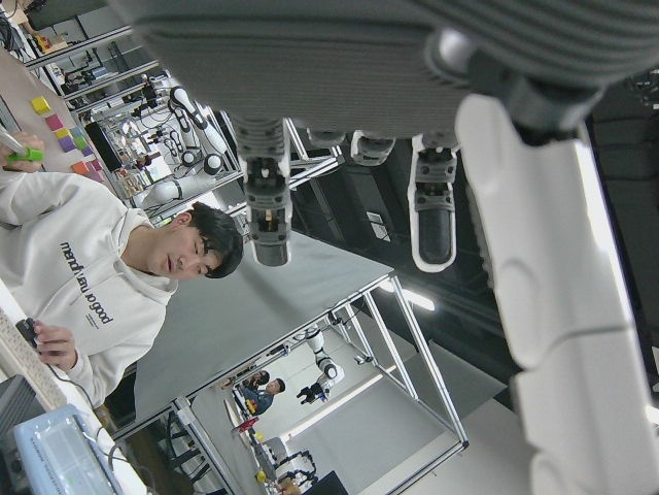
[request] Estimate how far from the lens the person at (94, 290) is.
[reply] 125.7 centimeters
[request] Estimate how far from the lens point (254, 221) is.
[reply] 19.9 centimeters
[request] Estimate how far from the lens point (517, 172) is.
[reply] 8.0 centimeters
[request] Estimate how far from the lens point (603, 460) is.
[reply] 8.1 centimeters
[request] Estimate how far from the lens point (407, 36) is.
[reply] 8.1 centimeters
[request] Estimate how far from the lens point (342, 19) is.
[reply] 7.9 centimeters
